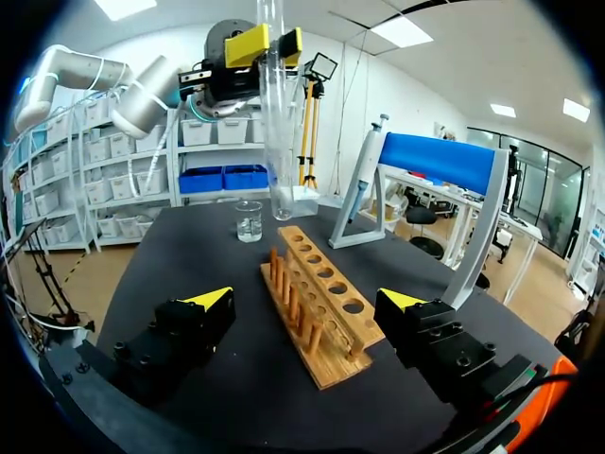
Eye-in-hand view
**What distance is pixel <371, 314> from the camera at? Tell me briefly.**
Looks like 16.8 cm.

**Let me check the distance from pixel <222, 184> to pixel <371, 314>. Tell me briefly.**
Around 177.3 cm, point to point.

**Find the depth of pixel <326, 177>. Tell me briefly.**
Approximately 271.3 cm.

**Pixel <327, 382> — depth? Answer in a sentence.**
I'd say 15.6 cm.

